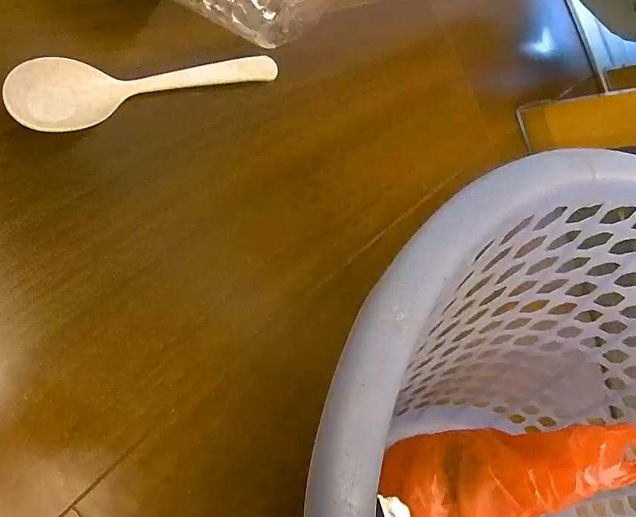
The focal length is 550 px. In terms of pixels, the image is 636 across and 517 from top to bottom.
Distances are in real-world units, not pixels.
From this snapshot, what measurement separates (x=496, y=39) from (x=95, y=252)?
36.4cm

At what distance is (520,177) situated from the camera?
124 millimetres

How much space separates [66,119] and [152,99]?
4.1cm

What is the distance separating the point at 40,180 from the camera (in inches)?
7.64

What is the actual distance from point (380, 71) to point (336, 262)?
0.390 ft

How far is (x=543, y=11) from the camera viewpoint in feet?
1.783

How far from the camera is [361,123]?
0.305 metres

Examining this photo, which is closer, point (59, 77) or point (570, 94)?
point (59, 77)

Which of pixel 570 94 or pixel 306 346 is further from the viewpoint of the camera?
pixel 570 94

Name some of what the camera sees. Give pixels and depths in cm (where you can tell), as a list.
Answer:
- basket (346,443): 8.7 cm
- tabletop (60,278): 19.4 cm
- orange bag (496,477)

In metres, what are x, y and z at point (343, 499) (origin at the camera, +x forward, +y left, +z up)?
(0.081, -0.004, -0.036)

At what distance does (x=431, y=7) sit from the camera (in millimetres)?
361

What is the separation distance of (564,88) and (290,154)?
15.63 inches

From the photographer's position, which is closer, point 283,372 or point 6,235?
point 6,235

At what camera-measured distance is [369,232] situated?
11.83 inches

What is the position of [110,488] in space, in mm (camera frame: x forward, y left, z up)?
(193, 79, -84)

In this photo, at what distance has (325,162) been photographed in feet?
0.935

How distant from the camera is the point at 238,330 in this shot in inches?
9.55
